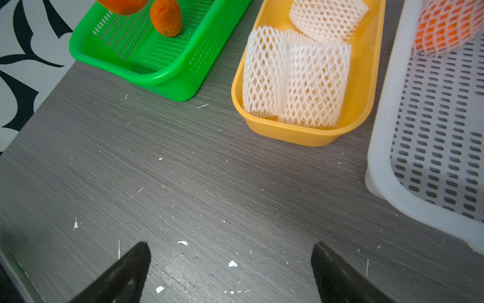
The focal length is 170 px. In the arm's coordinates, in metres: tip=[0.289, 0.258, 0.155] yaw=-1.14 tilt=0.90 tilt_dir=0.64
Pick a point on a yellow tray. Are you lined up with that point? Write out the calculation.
Yellow tray: pixel (365, 41)
Where the gripper would land if lowered vertically: (260, 240)
Offset right in the picture ~ 0.161 m
Offset up in the picture ~ 0.234 m
Picture right, in the arm's axes = (cos(yaw), sin(yaw)) = (cos(-1.14), sin(-1.14)) = (0.418, -0.909)
Picture up, in the arm's axes = (-sin(yaw), cos(yaw)) = (0.909, 0.418)
Move = offset right * picture right + offset up * picture up = 0.161 * (0.418, -0.909) + 0.234 * (0.909, 0.418) = (0.280, -0.049) m
Goal = tip + move = (0.289, 0.258) + (0.280, -0.049) = (0.569, 0.209) m
Length of the move = sqrt(0.280**2 + (-0.049)**2) = 0.284 m
Lined up (within 0.02 m)? 0.284 >= 0.02, so no
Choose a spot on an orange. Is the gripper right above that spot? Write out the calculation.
Orange: pixel (165, 13)
Where the gripper would land if lowered vertically: (260, 240)
Offset right in the picture ~ -0.157 m
Offset up in the picture ~ 0.378 m
Picture right, in the arm's axes = (cos(yaw), sin(yaw)) = (cos(-1.14), sin(-1.14)) = (0.418, -0.909)
Picture up, in the arm's axes = (-sin(yaw), cos(yaw)) = (0.909, 0.418)
Move = offset right * picture right + offset up * picture up = -0.157 * (0.418, -0.909) + 0.378 * (0.909, 0.418) = (0.278, 0.301) m
Goal = tip + move = (0.289, 0.258) + (0.278, 0.301) = (0.567, 0.559) m
Length of the move = sqrt(0.278**2 + 0.301**2) = 0.410 m
Lined up (within 0.02 m)? 0.410 >= 0.02, so no
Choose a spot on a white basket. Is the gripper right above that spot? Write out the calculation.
White basket: pixel (429, 179)
Where the gripper would land if lowered vertically: (260, 240)
Offset right in the picture ~ 0.200 m
Offset up in the picture ~ 0.063 m
Picture right, in the arm's axes = (cos(yaw), sin(yaw)) = (cos(-1.14), sin(-1.14)) = (0.418, -0.909)
Picture up, in the arm's axes = (-sin(yaw), cos(yaw)) = (0.909, 0.418)
Move = offset right * picture right + offset up * picture up = 0.200 * (0.418, -0.909) + 0.063 * (0.909, 0.418) = (0.141, -0.155) m
Goal = tip + move = (0.289, 0.258) + (0.141, -0.155) = (0.430, 0.103) m
Length of the move = sqrt(0.141**2 + (-0.155)**2) = 0.210 m
Lined up (within 0.02 m)? 0.210 >= 0.02, so no
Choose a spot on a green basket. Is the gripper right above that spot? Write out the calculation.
Green basket: pixel (118, 43)
Where the gripper would land if lowered vertically: (260, 240)
Offset right in the picture ~ -0.272 m
Offset up in the picture ~ 0.347 m
Picture right, in the arm's axes = (cos(yaw), sin(yaw)) = (cos(-1.14), sin(-1.14)) = (0.418, -0.909)
Picture up, in the arm's axes = (-sin(yaw), cos(yaw)) = (0.909, 0.418)
Move = offset right * picture right + offset up * picture up = -0.272 * (0.418, -0.909) + 0.347 * (0.909, 0.418) = (0.202, 0.392) m
Goal = tip + move = (0.289, 0.258) + (0.202, 0.392) = (0.491, 0.650) m
Length of the move = sqrt(0.202**2 + 0.392**2) = 0.441 m
Lined up (within 0.02 m)? 0.441 >= 0.02, so no
